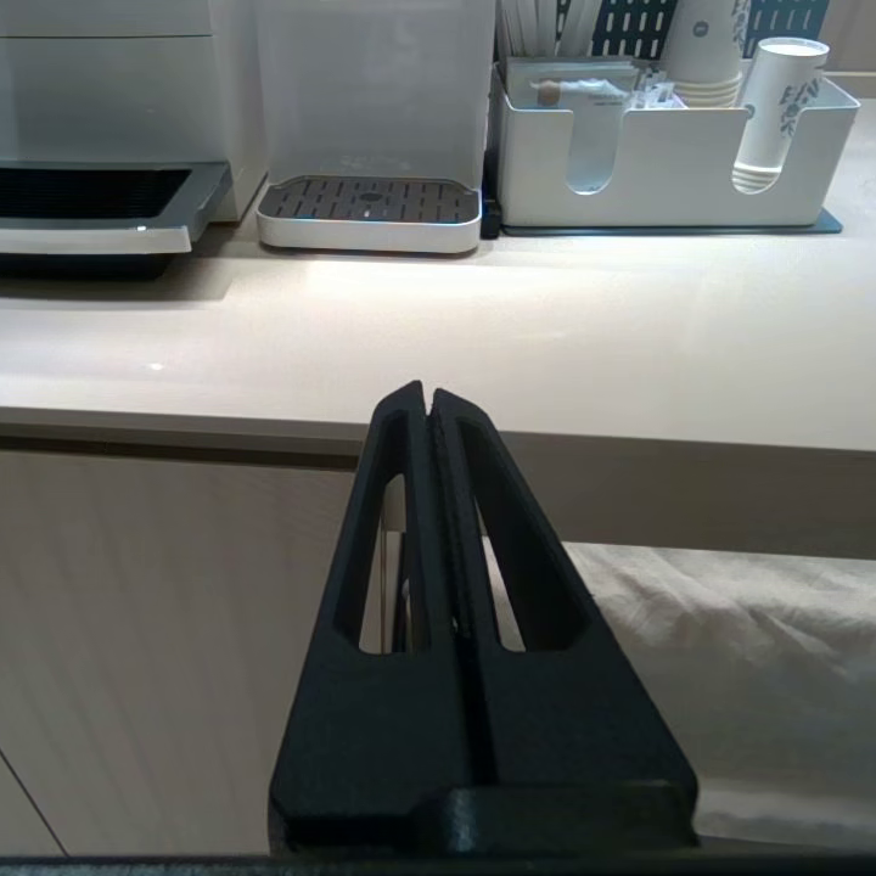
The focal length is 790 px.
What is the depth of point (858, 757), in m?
0.79
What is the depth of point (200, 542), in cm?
57.4
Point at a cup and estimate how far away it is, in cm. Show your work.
Pixel: (782, 83)
Endpoints: (742, 91), (801, 110)
Size in the image = sqrt((801 - 742)^2 + (110 - 91)^2) = 62 px
Real size: about 4.9 cm
Distance from the camera = focal length * real size / size in the image = 790 * 4.9 / 62 = 62.4 cm
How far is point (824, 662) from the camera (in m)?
0.77
